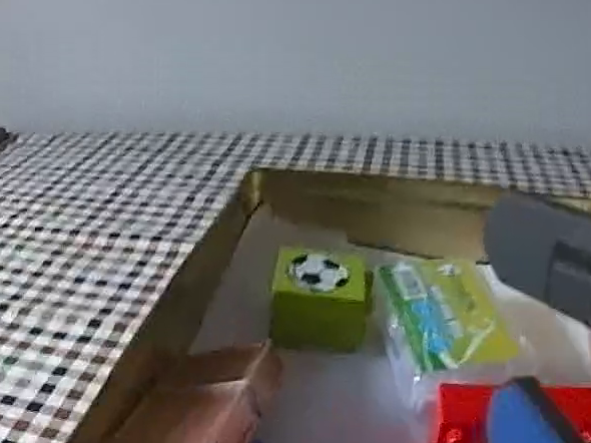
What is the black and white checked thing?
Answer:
A tablecloth
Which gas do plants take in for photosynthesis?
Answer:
Carbon dioxide
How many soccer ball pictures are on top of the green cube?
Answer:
One
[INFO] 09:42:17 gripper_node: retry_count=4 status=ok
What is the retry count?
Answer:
4
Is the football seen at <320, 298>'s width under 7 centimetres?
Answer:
yep
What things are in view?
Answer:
Checked cloth, open box, green cube, plastic packet, brown object, red object, gripper
